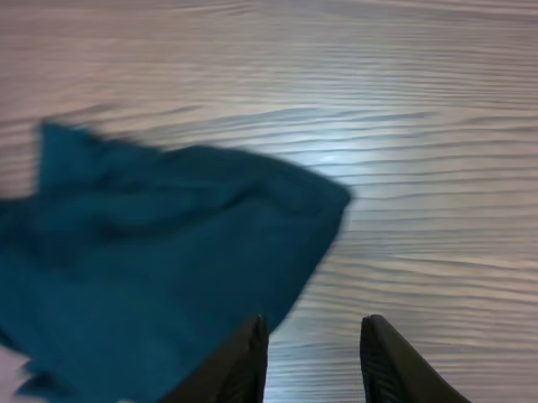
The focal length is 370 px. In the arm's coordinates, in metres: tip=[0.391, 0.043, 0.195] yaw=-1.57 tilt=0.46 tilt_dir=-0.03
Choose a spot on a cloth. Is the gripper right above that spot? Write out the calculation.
Cloth: at (163, 244)
Where the gripper would land: (310, 251)
Offset right in the picture ~ -0.116 m
Offset up in the picture ~ 0.006 m
Picture right, in the arm's axes = (cos(yaw), sin(yaw)) = (cos(-1.57), sin(-1.57)) = (0.001, -1.000)
Picture up, in the arm's axes = (-sin(yaw), cos(yaw)) = (1.000, 0.001)
Move = offset right * picture right + offset up * picture up = -0.116 * (0.001, -1.000) + 0.006 * (1.000, 0.001) = (0.006, 0.116) m
Target = tip + move = (0.391, 0.043) + (0.006, 0.116) = (0.397, 0.159) m
Length of the move = sqrt(0.006**2 + 0.116**2) = 0.116 m
Lined up (within 0.02 m)? 0.116 >= 0.02, so no
